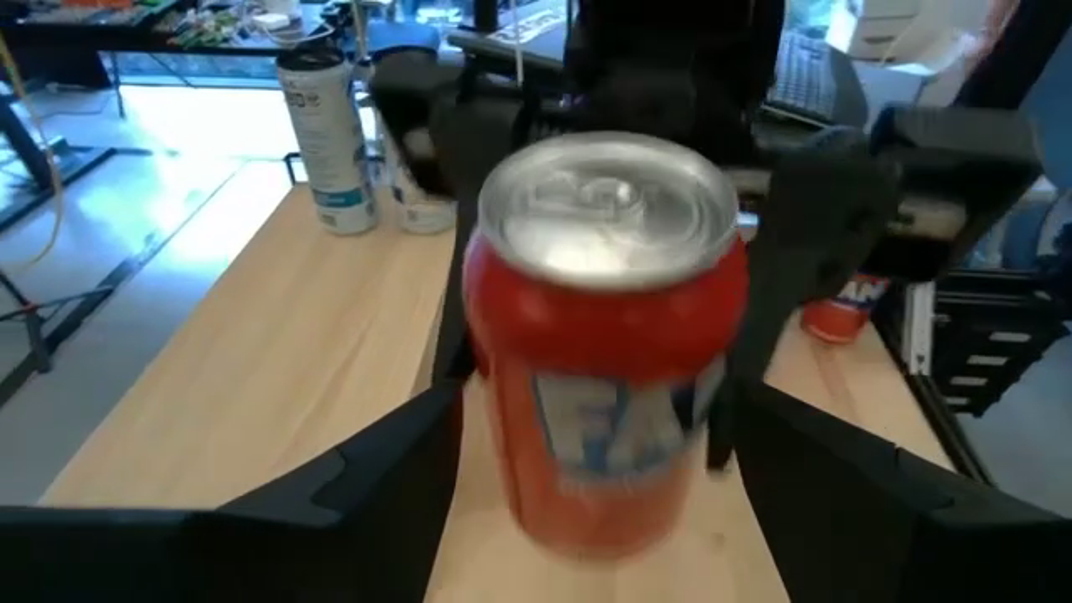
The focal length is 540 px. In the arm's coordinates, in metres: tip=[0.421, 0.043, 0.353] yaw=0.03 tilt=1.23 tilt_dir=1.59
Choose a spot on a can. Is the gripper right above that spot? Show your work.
Can: pixel (612, 335)
Going straight down, the gripper lands at: (591, 401)
Error right in the picture ≈ 0.003 m
Error up in the picture ≈ 0.002 m
Picture right, in the arm's axes = (cos(yaw), sin(yaw)) = (cos(0.03), sin(0.03)) = (1.000, 0.030)
Picture up, in the arm's axes = (-sin(yaw), cos(yaw)) = (-0.030, 1.000)
Move = error right × picture right + error up × picture up = 0.003 × (1.000, 0.030) + 0.002 × (-0.030, 1.000) = (0.003, 0.002) m
Goal = tip + move = (0.421, 0.043) + (0.003, 0.002) = (0.424, 0.045) m
Distance to move = √(0.003² + 0.002²) = 0.004 m
Lined up (within 0.02 m)? 0.004 < 0.02, so yes
